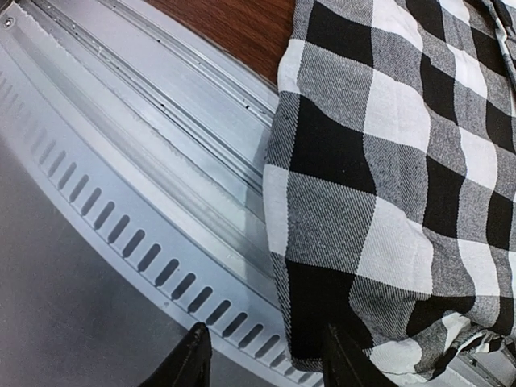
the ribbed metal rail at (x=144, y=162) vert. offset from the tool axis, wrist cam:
4.8 centimeters up
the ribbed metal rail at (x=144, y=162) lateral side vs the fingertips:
left
